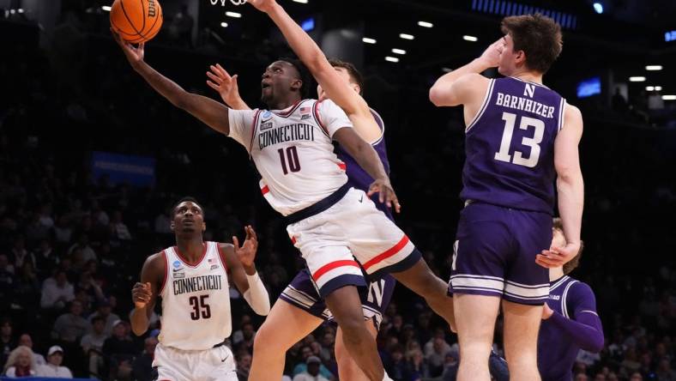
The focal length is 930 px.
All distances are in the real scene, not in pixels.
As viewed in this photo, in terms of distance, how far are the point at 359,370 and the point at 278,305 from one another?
69cm

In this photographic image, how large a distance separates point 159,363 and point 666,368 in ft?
40.6

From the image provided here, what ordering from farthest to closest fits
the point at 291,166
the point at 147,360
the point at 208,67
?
the point at 208,67
the point at 147,360
the point at 291,166

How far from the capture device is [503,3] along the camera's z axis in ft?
82.2

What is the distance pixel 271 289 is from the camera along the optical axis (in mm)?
16250

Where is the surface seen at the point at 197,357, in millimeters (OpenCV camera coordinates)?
(-1097, 1305, 7277)

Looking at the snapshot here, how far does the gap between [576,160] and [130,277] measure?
11.7 metres

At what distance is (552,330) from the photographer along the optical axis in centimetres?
579

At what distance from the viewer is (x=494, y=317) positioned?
4.83 meters

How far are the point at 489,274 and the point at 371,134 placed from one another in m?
1.77

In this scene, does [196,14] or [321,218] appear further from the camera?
[196,14]

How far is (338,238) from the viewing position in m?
5.72

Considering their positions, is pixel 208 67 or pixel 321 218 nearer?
pixel 321 218

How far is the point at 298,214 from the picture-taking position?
583cm

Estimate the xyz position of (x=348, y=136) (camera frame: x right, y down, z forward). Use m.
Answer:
(0.07, -0.33, 5.66)

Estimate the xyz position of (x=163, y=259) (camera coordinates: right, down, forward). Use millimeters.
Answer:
(-1432, 566, 7629)

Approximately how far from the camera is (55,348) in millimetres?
11789

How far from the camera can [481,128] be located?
4.92 metres

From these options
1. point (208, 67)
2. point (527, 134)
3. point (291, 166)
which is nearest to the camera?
point (527, 134)

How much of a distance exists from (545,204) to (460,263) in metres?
0.56

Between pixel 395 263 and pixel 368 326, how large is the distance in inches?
24.1

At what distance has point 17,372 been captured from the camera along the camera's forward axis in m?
11.3

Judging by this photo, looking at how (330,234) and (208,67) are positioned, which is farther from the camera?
(208,67)
